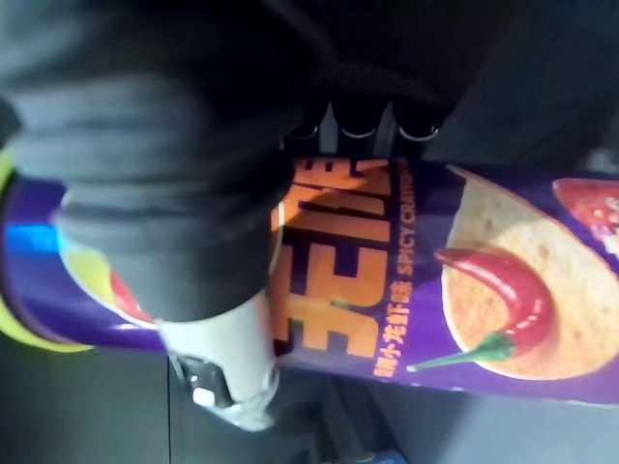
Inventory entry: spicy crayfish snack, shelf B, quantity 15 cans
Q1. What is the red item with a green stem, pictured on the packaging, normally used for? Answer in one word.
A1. Seasoning

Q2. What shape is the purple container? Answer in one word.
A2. Cylinder

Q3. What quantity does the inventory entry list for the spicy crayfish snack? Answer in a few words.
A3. 15 cans

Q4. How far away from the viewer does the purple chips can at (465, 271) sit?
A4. The depth is 7.9 centimeters.

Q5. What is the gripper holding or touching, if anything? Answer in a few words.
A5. A purple chips can

